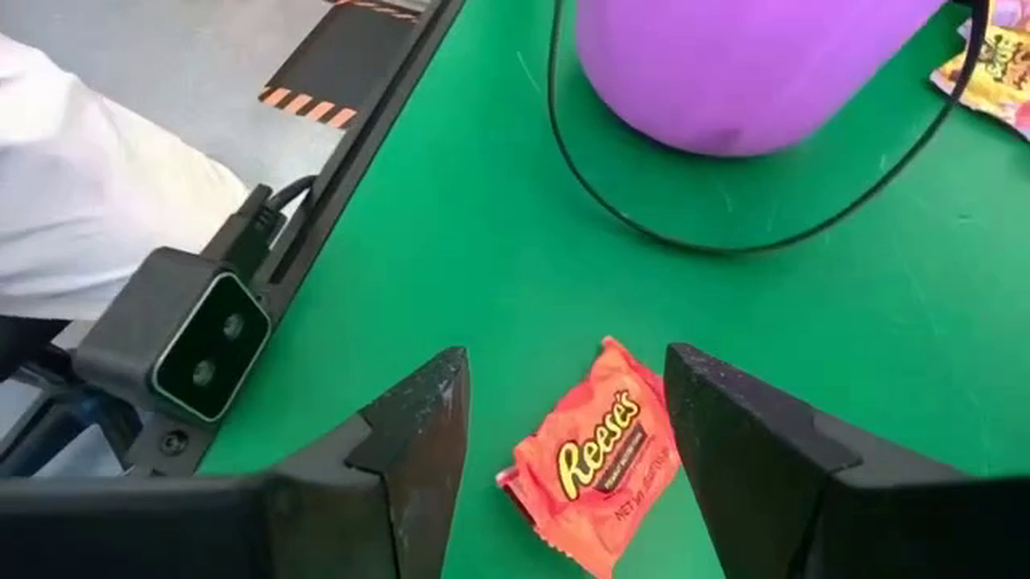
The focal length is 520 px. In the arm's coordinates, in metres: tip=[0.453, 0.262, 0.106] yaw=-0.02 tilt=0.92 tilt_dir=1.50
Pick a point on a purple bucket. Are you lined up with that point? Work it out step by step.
Purple bucket: pixel (755, 65)
Going straight down, the gripper lands at: (526, 464)
Offset right in the picture ≈ 0.089 m
Offset up in the picture ≈ 0.146 m
Picture right, in the arm's axes = (cos(yaw), sin(yaw)) = (cos(-0.02), sin(-0.02)) = (1.000, -0.020)
Picture up, in the arm's axes = (-sin(yaw), cos(yaw)) = (0.020, 1.000)
Move = offset right × picture right + offset up × picture up = 0.089 × (1.000, -0.020) + 0.146 × (0.020, 1.000) = (0.092, 0.144) m
New position = tip + move = (0.453, 0.262) + (0.092, 0.144) = (0.545, 0.406) m
Length of the move = √(0.092² + 0.144²) = 0.171 m
Lined up (within 0.02 m)? 0.171 ≥ 0.02, so no
